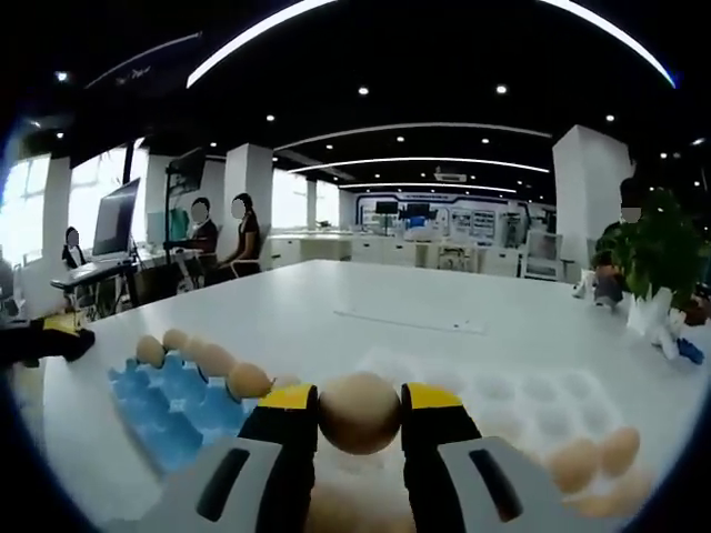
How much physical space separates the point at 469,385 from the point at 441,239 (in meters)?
3.040

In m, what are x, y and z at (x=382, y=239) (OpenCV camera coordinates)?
(0.285, -0.448, 2.842)

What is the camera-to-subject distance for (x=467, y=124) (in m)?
3.046

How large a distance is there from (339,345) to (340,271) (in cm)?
57.2

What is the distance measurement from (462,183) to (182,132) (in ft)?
21.795

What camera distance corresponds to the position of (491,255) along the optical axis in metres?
2.371

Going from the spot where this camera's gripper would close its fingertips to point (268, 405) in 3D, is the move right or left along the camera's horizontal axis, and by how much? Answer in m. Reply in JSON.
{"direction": "left", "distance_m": 0.046}

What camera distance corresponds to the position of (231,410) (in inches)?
6.12

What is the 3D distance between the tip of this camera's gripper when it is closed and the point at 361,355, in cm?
20.1

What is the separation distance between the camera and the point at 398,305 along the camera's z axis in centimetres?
52.9

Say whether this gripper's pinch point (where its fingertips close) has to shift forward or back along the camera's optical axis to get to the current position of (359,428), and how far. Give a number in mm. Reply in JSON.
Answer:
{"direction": "back", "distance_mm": 45}

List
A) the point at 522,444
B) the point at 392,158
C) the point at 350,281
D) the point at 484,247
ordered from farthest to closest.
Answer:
the point at 392,158 > the point at 484,247 > the point at 350,281 > the point at 522,444

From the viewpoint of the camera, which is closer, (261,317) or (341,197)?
(261,317)

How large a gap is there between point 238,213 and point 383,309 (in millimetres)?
2183

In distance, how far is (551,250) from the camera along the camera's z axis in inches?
86.53

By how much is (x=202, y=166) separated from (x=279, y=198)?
15.489 feet

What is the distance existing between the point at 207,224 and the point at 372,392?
286.9 centimetres

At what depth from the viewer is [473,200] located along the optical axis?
222.67 inches

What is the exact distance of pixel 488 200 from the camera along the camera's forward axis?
549.4 centimetres

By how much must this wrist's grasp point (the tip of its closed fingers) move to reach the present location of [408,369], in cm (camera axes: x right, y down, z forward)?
(4.1, 4.4, 10.5)

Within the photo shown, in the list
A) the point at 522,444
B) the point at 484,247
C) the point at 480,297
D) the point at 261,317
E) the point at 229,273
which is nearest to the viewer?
the point at 522,444

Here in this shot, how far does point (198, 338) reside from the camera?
21.5 centimetres

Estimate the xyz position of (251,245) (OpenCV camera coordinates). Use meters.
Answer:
(-1.045, -0.291, 2.102)

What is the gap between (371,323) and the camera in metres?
0.432

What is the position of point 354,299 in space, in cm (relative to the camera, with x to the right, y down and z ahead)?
(-1.1, 5.7, 57.3)

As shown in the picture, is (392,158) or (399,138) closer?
(399,138)
